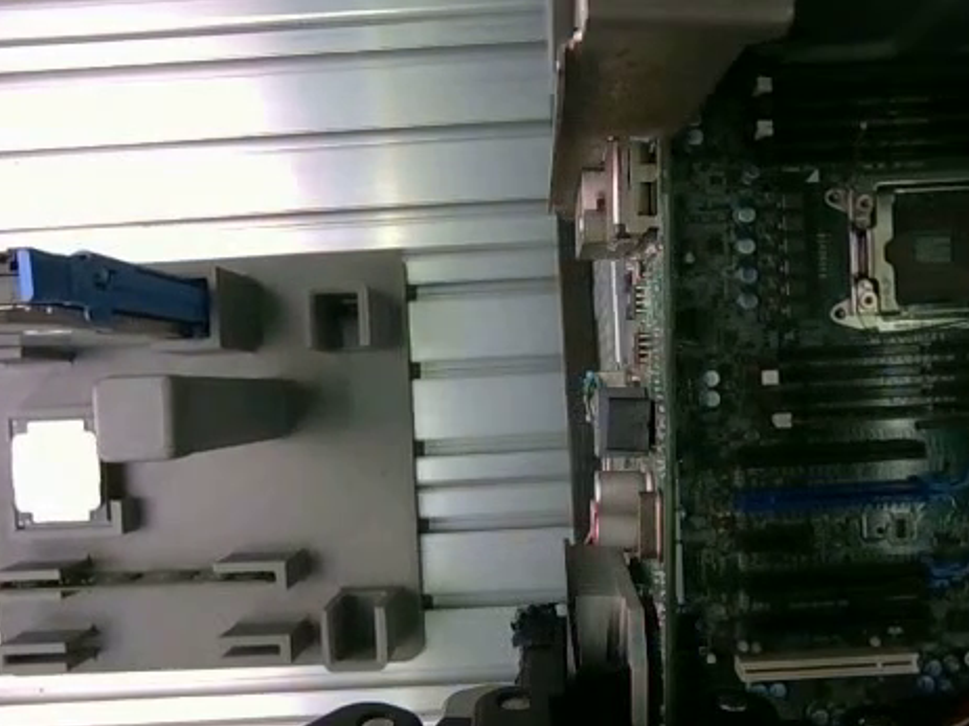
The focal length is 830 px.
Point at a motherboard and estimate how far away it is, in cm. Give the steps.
Location: (944, 279)
Endpoints: (937, 65), (937, 691)
Size in pixels = 691 - 65 = 626 px
Physical size ~ 30.3 cm
Depth = focal length * physical size / size in pixels = 830 * 30.3 / 626 = 40.2 cm
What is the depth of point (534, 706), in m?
0.109
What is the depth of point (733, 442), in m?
0.401
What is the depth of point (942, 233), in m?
0.394
